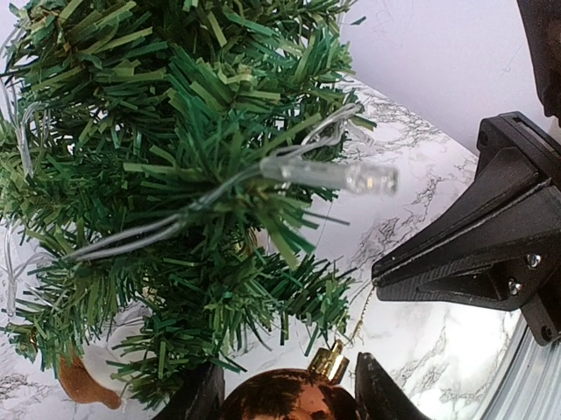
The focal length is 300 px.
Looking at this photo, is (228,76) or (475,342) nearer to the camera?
(228,76)

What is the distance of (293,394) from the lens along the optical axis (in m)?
0.078

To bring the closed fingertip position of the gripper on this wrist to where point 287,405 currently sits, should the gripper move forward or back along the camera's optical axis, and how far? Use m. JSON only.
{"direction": "back", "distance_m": 0.018}

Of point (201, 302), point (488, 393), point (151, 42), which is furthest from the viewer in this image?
point (488, 393)

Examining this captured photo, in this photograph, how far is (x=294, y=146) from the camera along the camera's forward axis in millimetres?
84

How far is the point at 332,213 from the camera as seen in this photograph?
0.349 meters

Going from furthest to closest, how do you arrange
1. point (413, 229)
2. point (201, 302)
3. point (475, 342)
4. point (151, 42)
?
point (413, 229) > point (475, 342) > point (201, 302) > point (151, 42)

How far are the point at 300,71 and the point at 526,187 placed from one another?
93 mm

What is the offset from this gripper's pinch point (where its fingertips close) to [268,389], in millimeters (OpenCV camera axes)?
(-6, 0, -13)

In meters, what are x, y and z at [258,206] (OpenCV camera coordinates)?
(-0.007, -0.002, 0.076)

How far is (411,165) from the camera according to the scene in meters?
0.435

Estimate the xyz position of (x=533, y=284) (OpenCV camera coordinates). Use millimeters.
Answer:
(104, 29, 92)

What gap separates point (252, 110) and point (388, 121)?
0.504 meters

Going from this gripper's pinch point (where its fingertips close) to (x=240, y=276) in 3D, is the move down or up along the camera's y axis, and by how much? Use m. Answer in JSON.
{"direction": "up", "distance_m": 0.035}

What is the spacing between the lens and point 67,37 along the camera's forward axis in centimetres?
5.6

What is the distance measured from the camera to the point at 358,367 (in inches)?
3.32

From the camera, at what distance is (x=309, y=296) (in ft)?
0.355

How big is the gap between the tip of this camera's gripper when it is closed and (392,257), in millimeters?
55

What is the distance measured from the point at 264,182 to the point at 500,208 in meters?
0.085

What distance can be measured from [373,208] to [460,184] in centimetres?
19.1

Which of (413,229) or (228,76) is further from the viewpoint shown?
(413,229)

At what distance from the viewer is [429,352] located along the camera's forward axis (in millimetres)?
249

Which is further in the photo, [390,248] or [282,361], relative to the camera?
[390,248]

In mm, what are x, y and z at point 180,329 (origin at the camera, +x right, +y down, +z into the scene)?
(-36, 38, 91)

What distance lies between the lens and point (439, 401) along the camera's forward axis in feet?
0.709

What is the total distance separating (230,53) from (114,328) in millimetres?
243

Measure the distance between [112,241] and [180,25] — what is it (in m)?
0.068
